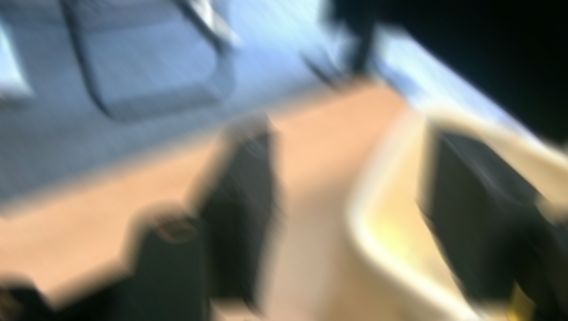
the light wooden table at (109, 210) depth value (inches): 15
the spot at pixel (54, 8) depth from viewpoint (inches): 66
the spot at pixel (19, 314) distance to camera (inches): 2
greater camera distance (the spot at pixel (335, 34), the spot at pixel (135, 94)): spot at pixel (335, 34)
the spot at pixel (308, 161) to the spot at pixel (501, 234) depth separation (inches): 15
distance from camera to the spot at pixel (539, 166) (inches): 11
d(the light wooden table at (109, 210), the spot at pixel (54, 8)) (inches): 65
